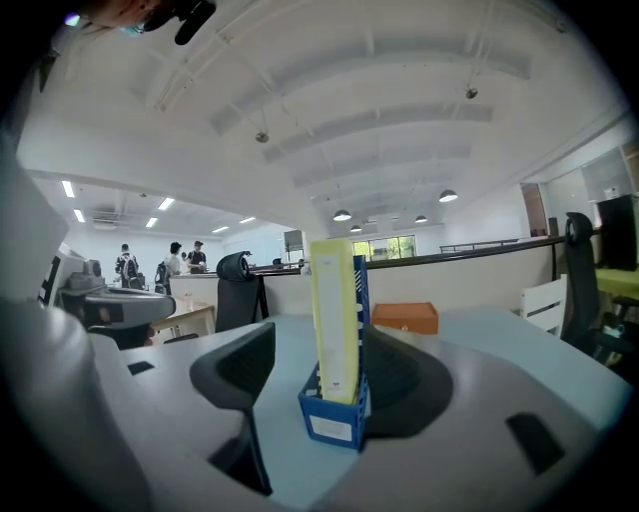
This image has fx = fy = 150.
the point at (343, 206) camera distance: 5.86m.
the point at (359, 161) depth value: 3.63m.
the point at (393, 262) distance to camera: 0.66m.
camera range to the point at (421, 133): 2.47m.
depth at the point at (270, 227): 5.83m.
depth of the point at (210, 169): 2.20m.
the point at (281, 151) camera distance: 3.11m.
